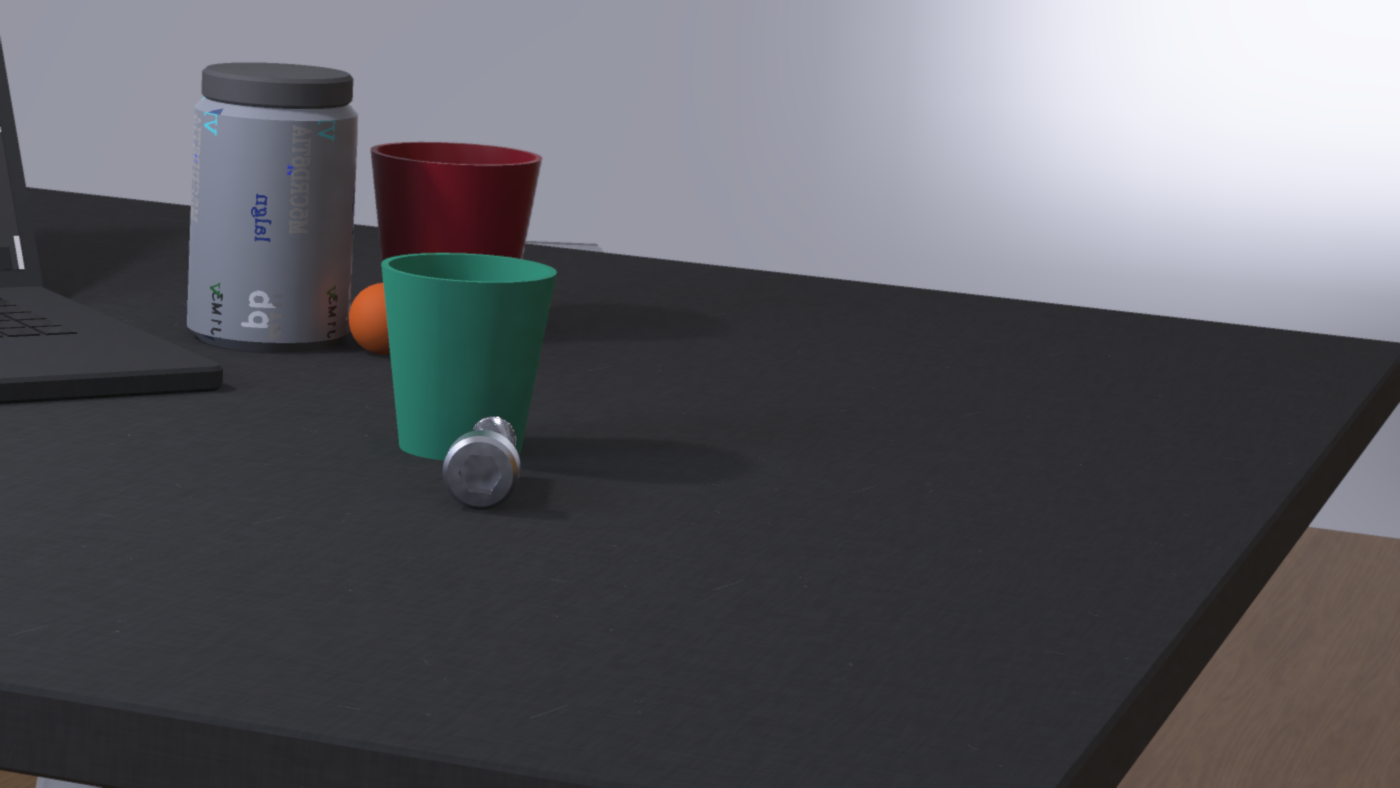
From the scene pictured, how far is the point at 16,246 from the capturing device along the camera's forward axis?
5.808 feet

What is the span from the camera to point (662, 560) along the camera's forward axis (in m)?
1.324

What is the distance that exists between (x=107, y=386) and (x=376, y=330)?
0.173 meters

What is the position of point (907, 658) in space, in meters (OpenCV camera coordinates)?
(0.074, 0.094, 1.205)

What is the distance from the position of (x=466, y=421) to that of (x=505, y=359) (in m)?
0.032

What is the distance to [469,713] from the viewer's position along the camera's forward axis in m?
1.106

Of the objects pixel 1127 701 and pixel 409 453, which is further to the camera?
pixel 409 453

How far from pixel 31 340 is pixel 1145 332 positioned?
64.2cm

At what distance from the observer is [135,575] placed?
4.106 feet

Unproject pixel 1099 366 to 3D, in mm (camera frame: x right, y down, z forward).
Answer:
(212, -15, 1801)

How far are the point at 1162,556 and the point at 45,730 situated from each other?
1.611 feet

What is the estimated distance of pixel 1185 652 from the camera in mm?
1274

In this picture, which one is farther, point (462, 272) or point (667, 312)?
point (667, 312)

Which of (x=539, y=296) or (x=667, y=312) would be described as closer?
(x=539, y=296)

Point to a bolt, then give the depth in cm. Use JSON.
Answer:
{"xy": [483, 465], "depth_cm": 139.0}

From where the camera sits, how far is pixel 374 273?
1950 millimetres

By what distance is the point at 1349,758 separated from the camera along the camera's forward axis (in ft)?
14.537

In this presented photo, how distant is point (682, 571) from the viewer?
130.9 cm
